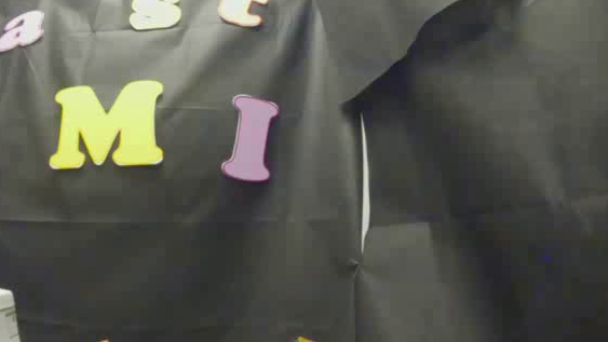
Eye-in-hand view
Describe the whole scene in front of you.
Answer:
A creased black covering fills most of the view, with a yellow M and a purple I on it and parts of other letters along the top edge. To the right of the letters, the covering has a narrow gap with something white showing through, and its upper part hangs in a fold. Part of a pale object shows at the lower left, and small bits of yellow or orange peek in at the bottom edge.
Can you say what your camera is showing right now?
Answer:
It shows colourful cut-out letters, including a yellow M and a purple I, on a creased black covering with a tear or gap in it.
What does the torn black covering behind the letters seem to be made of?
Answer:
Paper or thin plastic sheeting
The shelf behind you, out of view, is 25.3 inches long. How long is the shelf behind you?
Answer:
25.3 inches
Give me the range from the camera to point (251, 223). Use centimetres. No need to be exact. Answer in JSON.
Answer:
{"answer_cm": 105}
